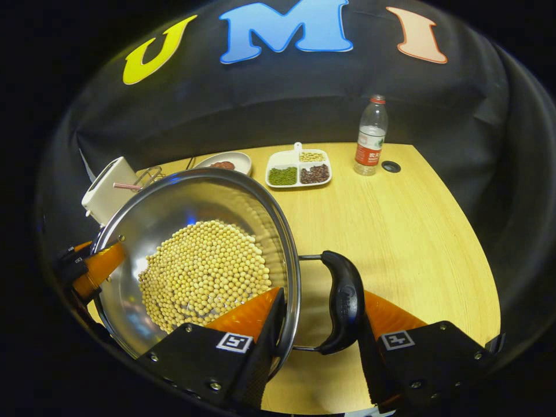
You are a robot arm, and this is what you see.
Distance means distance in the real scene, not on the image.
Prompt: need distance the point at [209, 213] to the point at [236, 83]
Reply in plain English.
Response: roughly 434 mm

Prompt: How long would a straight line from the point at [356, 211] to the point at [404, 296] be? Reply in plain English.
Response: My estimate is 207 mm.

Prompt: How far does the camera sit from the point at [236, 83]? Reply in plain English.
Response: Looks like 397 mm.

